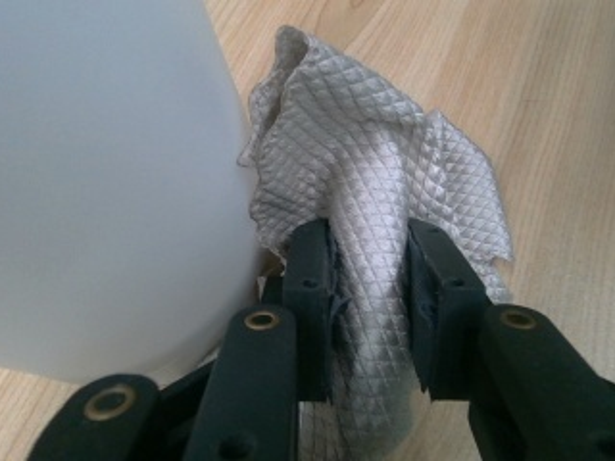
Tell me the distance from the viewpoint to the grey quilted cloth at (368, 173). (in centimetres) 9.2 centimetres
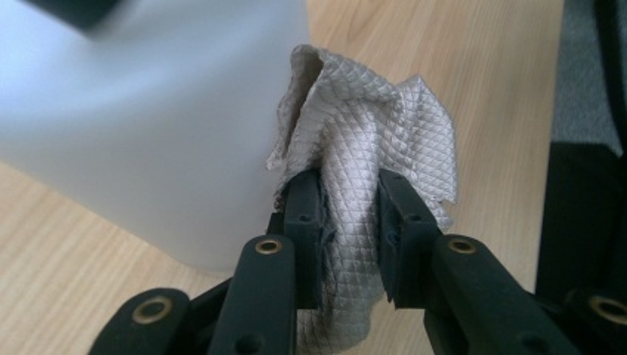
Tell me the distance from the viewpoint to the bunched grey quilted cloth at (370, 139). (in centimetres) 9.3 centimetres
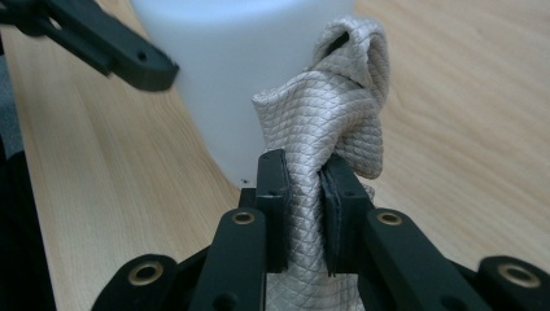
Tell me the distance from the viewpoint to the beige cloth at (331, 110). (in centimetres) 8.8 centimetres
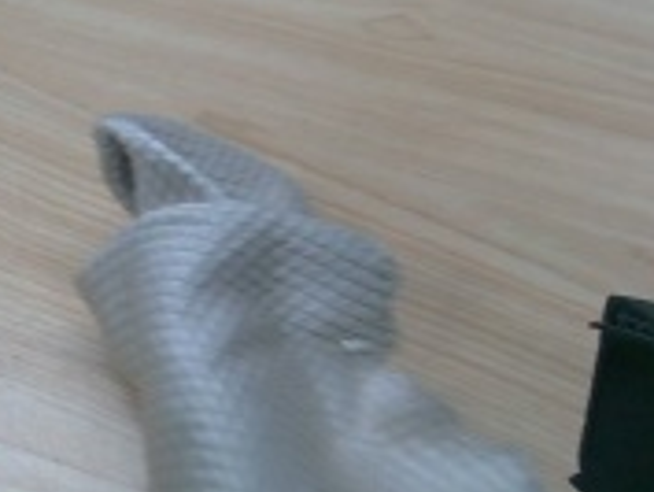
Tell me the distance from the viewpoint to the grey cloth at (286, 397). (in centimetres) 16.4 centimetres
